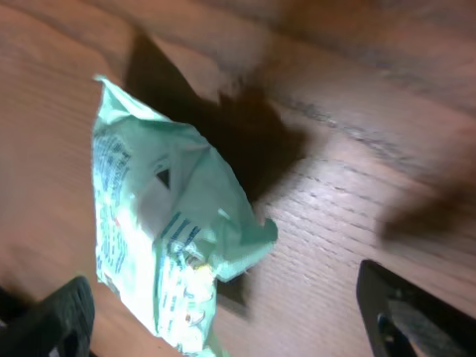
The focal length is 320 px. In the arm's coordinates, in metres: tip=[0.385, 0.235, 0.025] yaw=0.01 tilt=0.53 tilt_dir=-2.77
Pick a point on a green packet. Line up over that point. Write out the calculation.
Green packet: at (169, 249)
Where the gripper would land: (213, 295)
Offset right in the image: about -0.010 m
Offset up in the image: about 0.019 m
Image right, in the arm's axes = (cos(yaw), sin(yaw)) = (cos(0.01), sin(0.01)) = (1.000, 0.010)
Image up, in the arm's axes = (-sin(yaw), cos(yaw)) = (-0.010, 1.000)
Move = offset right * image right + offset up * image up = -0.010 * (1.000, 0.010) + 0.019 * (-0.010, 1.000) = (-0.010, 0.019) m
New position = tip + move = (0.385, 0.235) + (-0.010, 0.019) = (0.375, 0.254) m
Distance to move = sqrt((-0.010)^2 + 0.019^2) = 0.021 m
Lined up before the move (within 0.02 m)? 0.021 >= 0.02, so no
